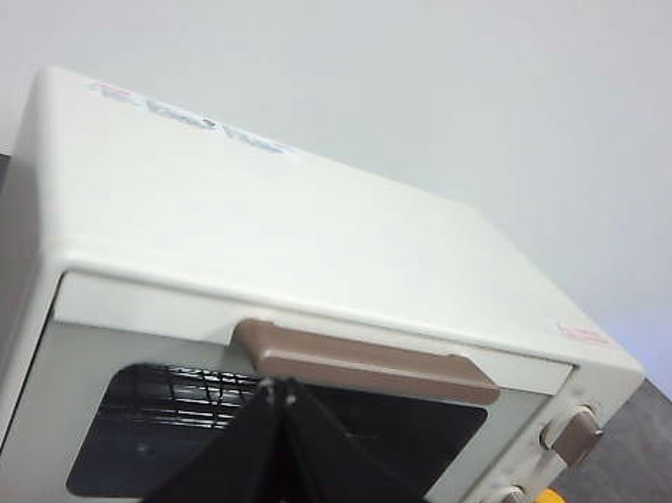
From the wrist camera, does the oven at pixel 241,257 show up left or right of the gripper?
Answer:
left
fingertips to the oven at pixel 241,257, forward component along the tool axis only? Use cm.
Answer:
about 16.5 cm
